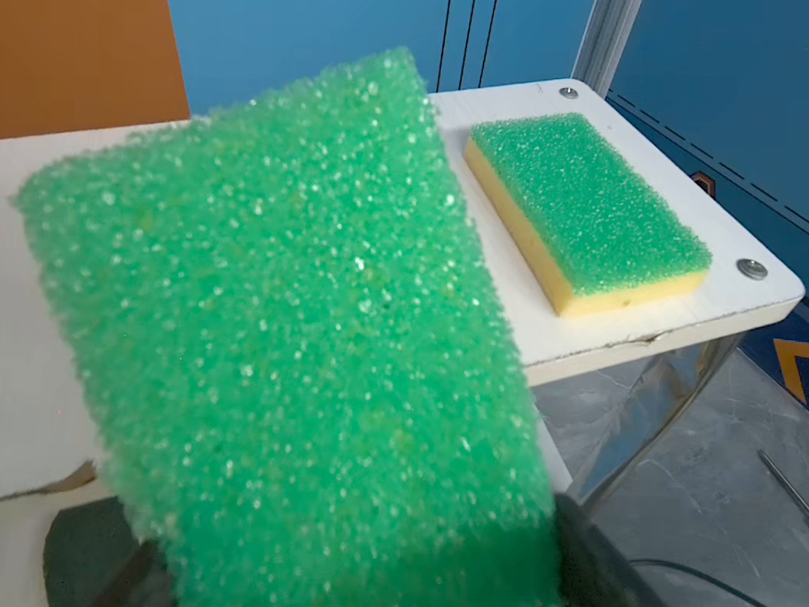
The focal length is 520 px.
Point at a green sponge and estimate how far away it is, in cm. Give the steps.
Position in the image: (258, 251)
Endpoints: (117, 493), (518, 358)
Apparent size = sqrt((518 - 117)^2 + (493 - 358)^2) = 423 px
Actual size: about 6.4 cm
Distance from the camera = focal length * actual size / apparent size = 520 * 6.4 / 423 = 7.9 cm
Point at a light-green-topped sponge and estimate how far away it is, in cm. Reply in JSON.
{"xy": [606, 245], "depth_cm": 22.3}
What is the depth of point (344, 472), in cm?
7.8
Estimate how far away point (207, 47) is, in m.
0.523
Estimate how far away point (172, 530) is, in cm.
7.5
